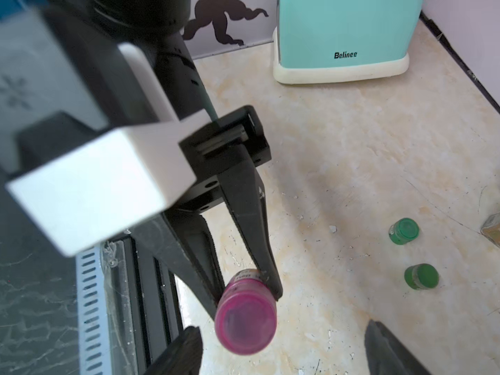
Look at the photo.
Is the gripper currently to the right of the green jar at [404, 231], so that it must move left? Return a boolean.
False
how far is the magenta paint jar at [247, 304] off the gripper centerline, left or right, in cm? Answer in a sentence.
The left-right offset of the magenta paint jar at [247, 304] with respect to the end effector is 1.9 cm left.
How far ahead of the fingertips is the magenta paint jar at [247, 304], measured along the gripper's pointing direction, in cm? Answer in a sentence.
The remaining forward travel before the fingers are even with the magenta paint jar at [247, 304] is 2.7 cm.
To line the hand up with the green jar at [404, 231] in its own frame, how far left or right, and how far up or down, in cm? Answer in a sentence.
The alignment correction needed for the green jar at [404, 231] in the gripper frame is 18.4 cm right and 11.0 cm down.
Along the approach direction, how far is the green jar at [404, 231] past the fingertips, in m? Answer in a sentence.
Moving straight along its axis, the tool tip reaches the level of the green jar at [404, 231] after 0.244 m.
